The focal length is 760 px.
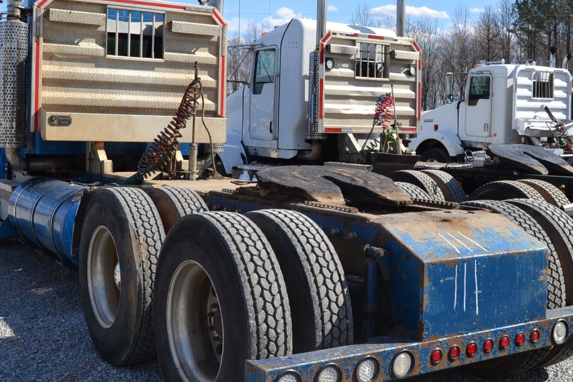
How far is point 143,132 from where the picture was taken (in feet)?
25.2

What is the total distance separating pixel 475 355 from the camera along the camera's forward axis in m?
3.25

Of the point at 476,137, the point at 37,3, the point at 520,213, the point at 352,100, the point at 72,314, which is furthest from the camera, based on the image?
the point at 476,137

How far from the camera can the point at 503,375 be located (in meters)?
4.18

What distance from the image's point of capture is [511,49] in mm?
44619

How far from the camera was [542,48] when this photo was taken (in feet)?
147

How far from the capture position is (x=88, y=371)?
4509mm

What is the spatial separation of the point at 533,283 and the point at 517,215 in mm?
806

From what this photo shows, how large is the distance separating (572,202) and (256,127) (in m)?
6.27

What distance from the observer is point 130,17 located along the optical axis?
7.73 m

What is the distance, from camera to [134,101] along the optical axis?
7.74 metres

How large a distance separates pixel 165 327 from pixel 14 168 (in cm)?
502

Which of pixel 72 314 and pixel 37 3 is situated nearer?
pixel 72 314

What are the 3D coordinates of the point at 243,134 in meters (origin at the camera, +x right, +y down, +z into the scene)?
(-0.72, -0.95, 12.77)

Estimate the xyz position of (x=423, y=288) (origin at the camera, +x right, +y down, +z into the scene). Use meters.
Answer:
(0.57, 0.40, 3.15)

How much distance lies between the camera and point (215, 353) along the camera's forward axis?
3.75 m

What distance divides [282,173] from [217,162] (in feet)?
27.7

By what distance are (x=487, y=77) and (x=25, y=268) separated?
374 inches

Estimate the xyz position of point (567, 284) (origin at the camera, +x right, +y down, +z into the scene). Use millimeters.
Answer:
(1483, 490, 3982)

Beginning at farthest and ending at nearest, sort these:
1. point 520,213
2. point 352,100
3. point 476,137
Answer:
point 476,137
point 352,100
point 520,213

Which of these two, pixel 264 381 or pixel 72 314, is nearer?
pixel 264 381

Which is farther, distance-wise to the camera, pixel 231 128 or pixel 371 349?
pixel 231 128

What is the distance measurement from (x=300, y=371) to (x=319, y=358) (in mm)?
103
